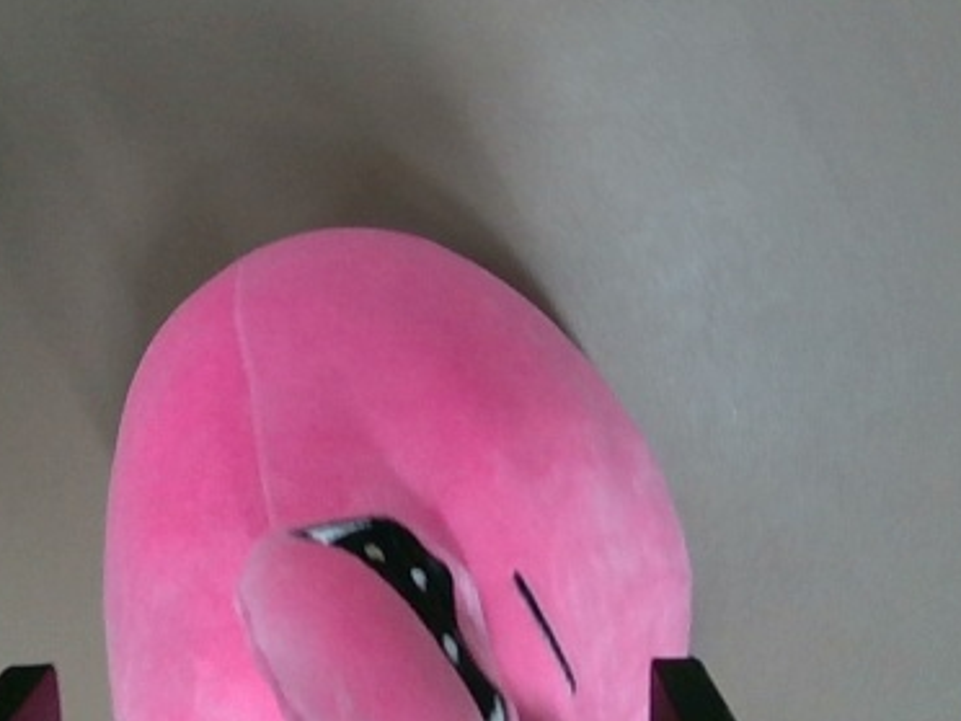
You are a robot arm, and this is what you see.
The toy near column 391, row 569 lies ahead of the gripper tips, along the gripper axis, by nine millimetres.
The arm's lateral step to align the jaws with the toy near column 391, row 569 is six millimetres to the right.
